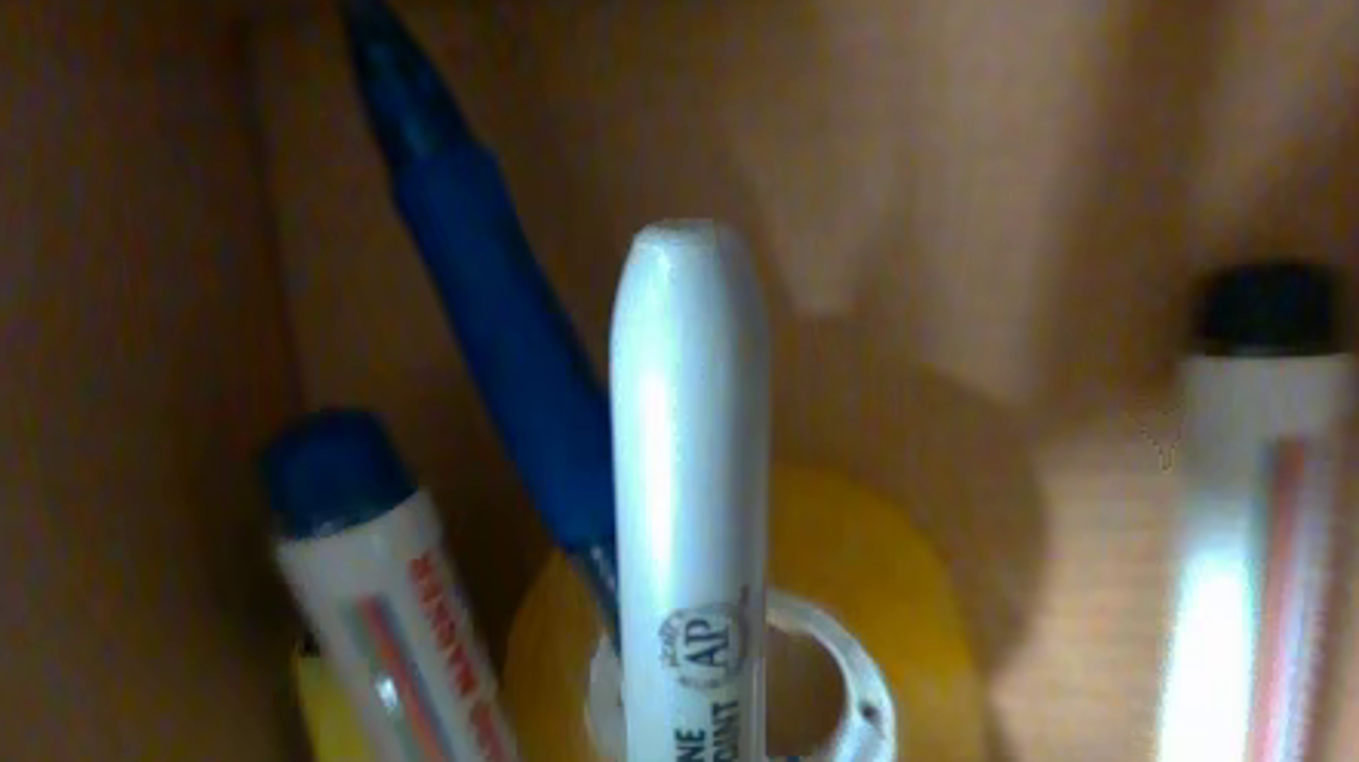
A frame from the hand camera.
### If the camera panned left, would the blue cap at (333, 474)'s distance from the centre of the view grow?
No

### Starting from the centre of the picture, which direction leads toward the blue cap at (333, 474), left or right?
Left

